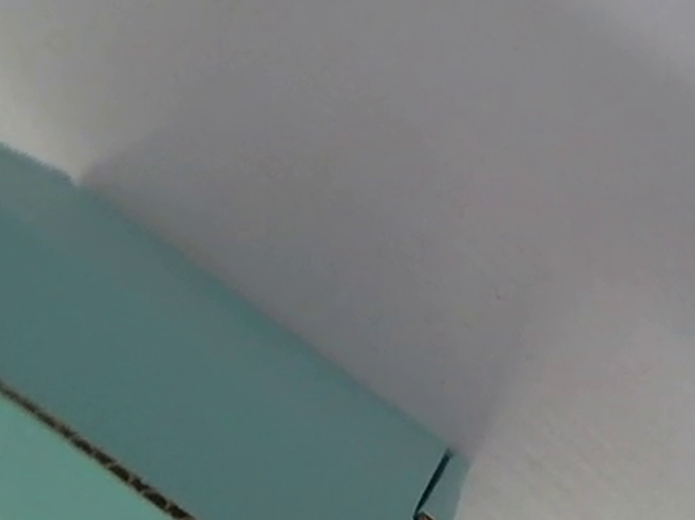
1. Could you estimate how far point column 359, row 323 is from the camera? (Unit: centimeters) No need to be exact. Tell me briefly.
About 21 cm from the camera.
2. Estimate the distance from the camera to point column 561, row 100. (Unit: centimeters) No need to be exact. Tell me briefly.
Approximately 20 cm.
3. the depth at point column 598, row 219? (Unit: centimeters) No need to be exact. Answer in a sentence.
It's about 20 cm away.
